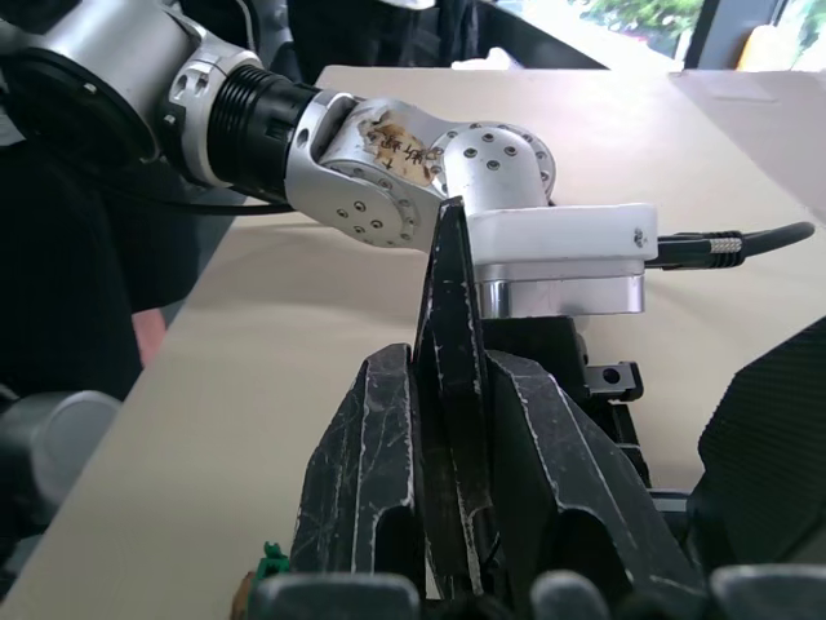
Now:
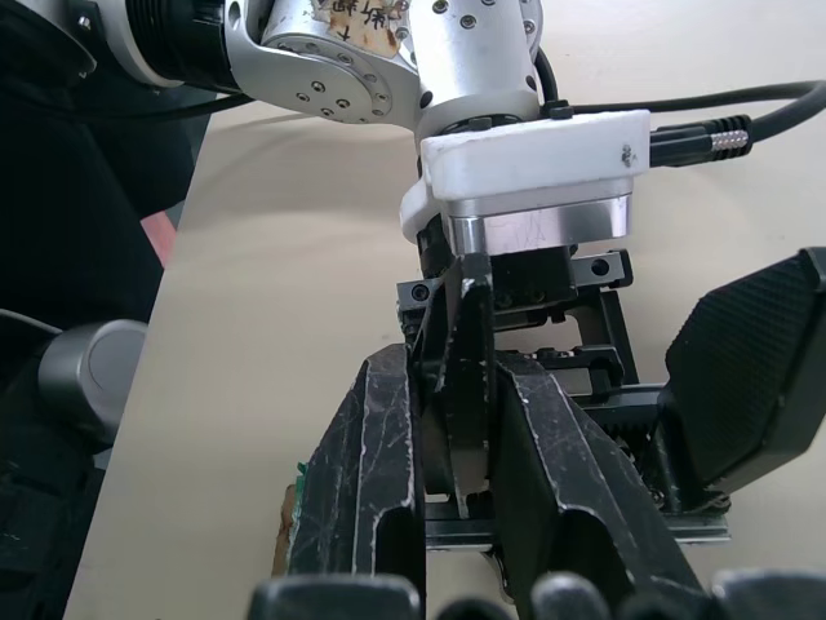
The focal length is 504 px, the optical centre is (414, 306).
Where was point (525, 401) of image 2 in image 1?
on the gripper
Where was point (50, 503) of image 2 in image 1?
out of view
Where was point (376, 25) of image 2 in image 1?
[415, 161]
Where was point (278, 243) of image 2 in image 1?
[281, 331]
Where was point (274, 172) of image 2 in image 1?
[289, 270]
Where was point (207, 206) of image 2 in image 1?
[219, 288]
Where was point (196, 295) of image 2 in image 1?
[191, 366]
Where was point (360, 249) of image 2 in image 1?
[359, 348]
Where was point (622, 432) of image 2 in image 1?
hidden
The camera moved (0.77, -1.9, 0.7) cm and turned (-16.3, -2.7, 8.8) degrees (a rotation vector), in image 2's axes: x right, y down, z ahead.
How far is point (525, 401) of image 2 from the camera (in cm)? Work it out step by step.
Same point in image 1: it moves with the camera, so can't triangulate
Depth: about 7.4 cm
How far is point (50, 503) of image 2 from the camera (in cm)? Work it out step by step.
Same point in image 1: out of view, so can't triangulate
Depth: about 32.1 cm
